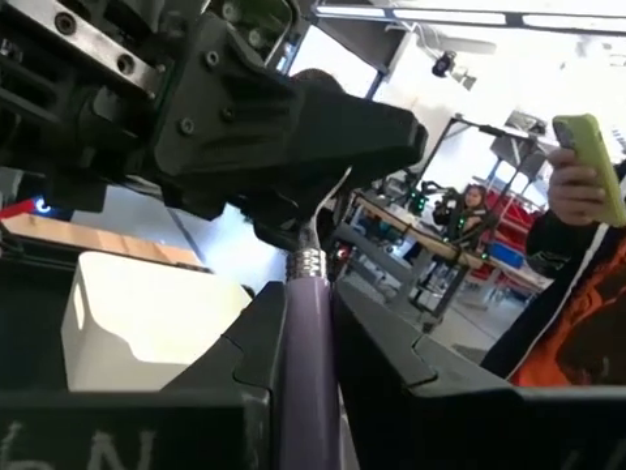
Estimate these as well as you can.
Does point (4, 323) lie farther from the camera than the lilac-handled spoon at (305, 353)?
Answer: Yes.
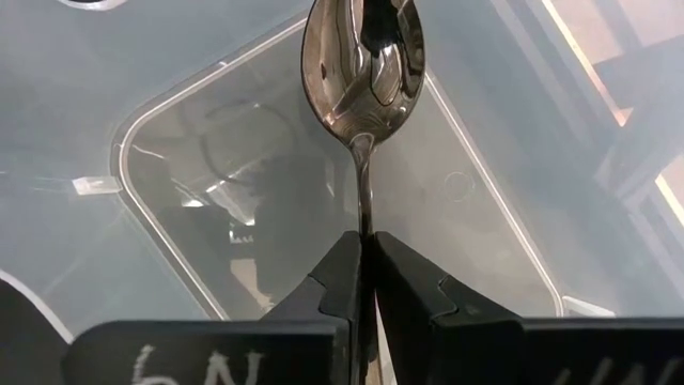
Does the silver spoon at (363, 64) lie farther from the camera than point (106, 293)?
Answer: No.
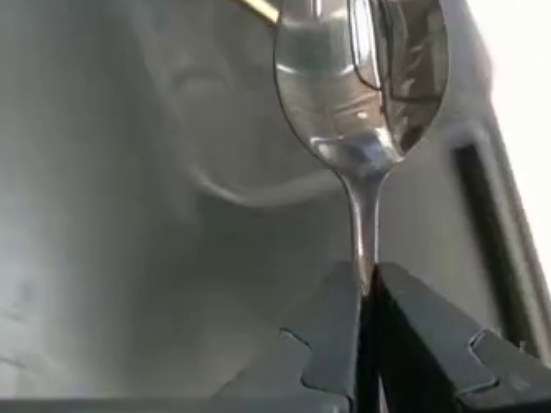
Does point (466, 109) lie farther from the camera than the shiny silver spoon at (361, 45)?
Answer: Yes.
